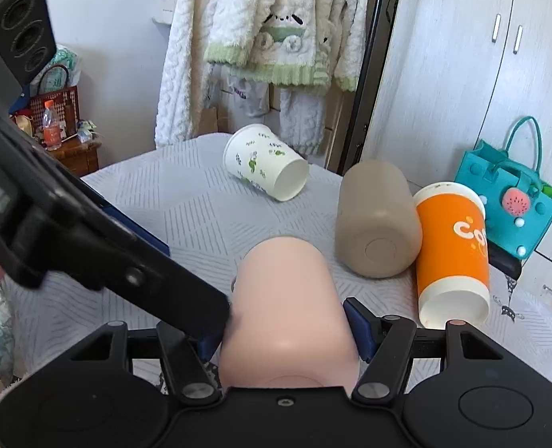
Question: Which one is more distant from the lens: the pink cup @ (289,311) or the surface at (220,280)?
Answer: surface at (220,280)

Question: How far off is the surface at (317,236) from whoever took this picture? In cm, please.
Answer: 29.2

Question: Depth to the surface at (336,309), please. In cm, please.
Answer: 11.8

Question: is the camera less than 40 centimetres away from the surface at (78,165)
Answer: No.

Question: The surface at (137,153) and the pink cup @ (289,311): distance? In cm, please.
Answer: 149.4

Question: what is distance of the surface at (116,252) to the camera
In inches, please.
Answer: 2.7

